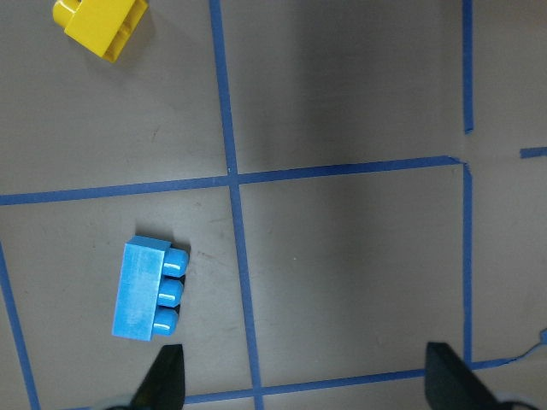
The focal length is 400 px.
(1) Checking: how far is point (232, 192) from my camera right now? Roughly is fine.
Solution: About 40 cm
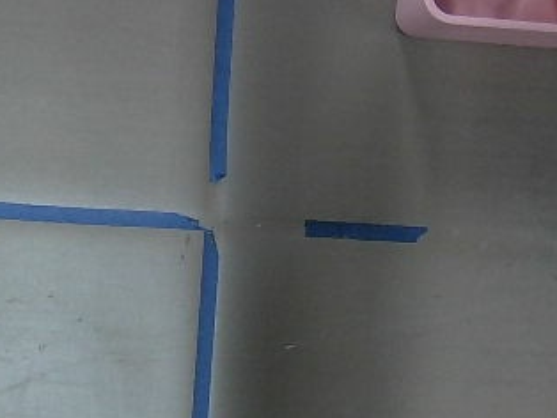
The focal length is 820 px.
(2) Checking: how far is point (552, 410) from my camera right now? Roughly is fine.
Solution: About 53 cm
